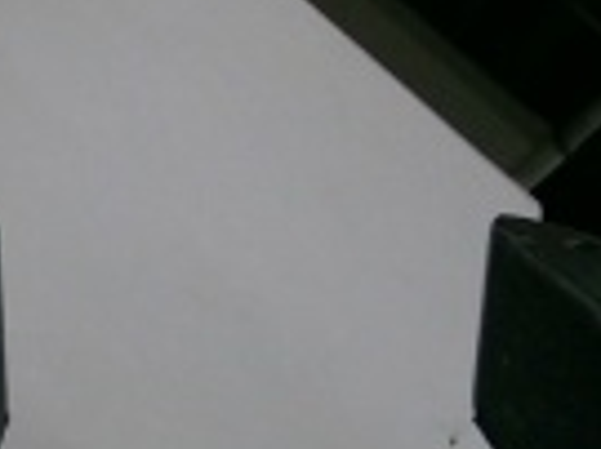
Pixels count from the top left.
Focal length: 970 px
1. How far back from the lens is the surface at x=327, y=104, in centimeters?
38.3
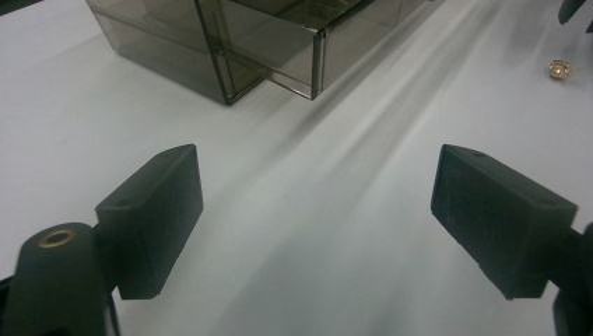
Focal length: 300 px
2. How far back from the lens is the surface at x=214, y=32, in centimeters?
15.4
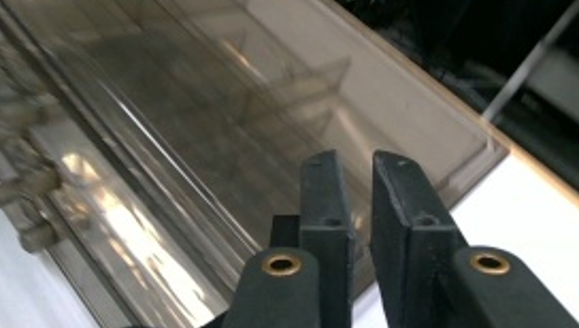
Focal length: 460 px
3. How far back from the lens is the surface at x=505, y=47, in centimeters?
193.4
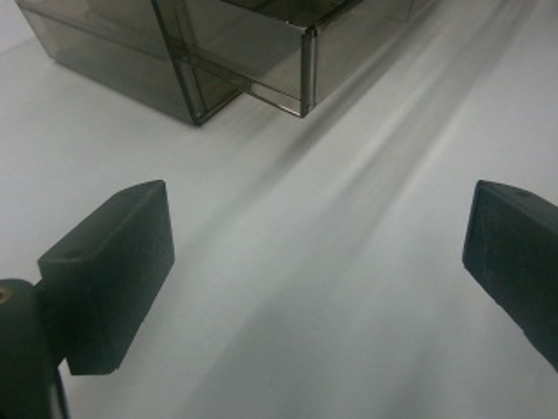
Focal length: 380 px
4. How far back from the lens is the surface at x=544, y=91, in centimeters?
18.2
